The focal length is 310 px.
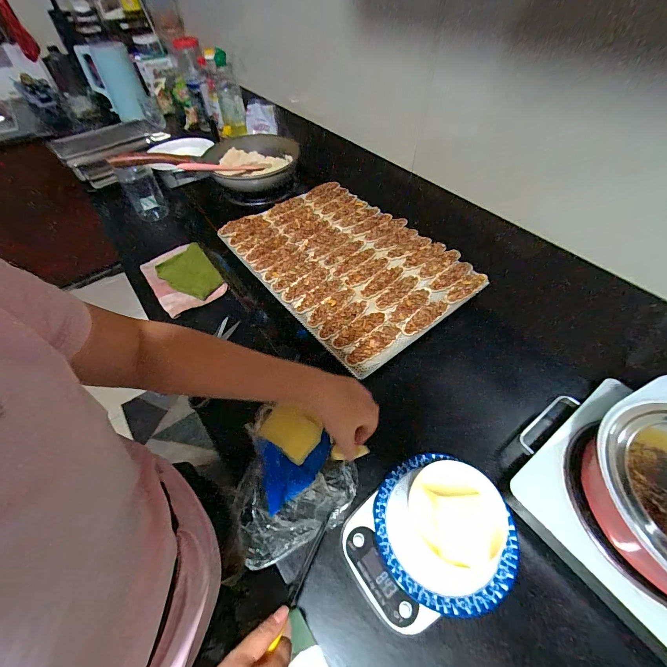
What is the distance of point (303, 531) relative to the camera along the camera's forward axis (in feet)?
1.446

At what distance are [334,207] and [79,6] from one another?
1.884 metres

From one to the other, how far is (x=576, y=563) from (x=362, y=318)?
414 mm

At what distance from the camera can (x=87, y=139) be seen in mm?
1282

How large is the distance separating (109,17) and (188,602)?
7.647 feet

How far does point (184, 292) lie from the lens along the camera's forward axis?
731mm

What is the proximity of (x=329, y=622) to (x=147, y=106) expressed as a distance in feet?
6.261

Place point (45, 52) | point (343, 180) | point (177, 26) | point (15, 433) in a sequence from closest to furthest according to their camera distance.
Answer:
point (15, 433) → point (343, 180) → point (177, 26) → point (45, 52)

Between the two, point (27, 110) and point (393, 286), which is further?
point (27, 110)

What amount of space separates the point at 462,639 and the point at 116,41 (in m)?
2.478

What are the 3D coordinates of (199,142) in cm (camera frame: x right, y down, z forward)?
(-46.9, -67.0, 110.0)

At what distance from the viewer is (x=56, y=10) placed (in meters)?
1.470

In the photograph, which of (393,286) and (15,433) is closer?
(15,433)

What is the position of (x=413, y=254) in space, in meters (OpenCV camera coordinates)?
(0.154, -0.151, 0.605)

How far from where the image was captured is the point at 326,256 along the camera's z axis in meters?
0.609

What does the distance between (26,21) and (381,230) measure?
215.6 cm

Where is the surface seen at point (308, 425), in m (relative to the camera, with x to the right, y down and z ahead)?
(-0.038, 0.140, 0.479)

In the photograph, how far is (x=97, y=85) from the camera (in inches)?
59.15

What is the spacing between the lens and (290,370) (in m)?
0.380

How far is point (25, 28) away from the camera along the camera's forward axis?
1.512 metres

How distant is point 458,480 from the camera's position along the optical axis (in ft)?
1.329

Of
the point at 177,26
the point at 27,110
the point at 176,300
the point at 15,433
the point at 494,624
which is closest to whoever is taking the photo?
the point at 15,433
